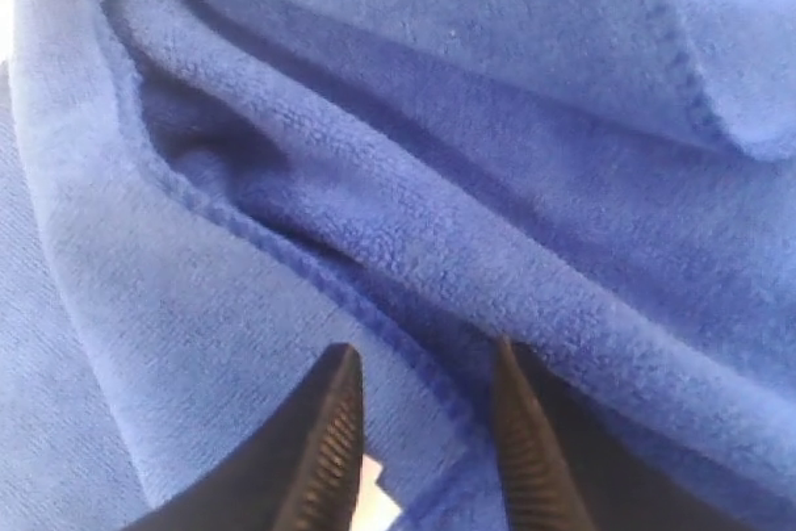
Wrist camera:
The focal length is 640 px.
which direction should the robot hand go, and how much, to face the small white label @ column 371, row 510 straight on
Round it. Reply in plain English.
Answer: Aiming the tool tip at the small white label @ column 371, row 510 without moving forward requires 1 cm left and 2 cm down.
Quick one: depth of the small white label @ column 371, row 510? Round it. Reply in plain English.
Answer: Looking through the camera, the small white label @ column 371, row 510 is about 12 cm away.
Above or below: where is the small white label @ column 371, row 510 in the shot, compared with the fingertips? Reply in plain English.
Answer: The small white label @ column 371, row 510 appears below the fingertips in the shot.
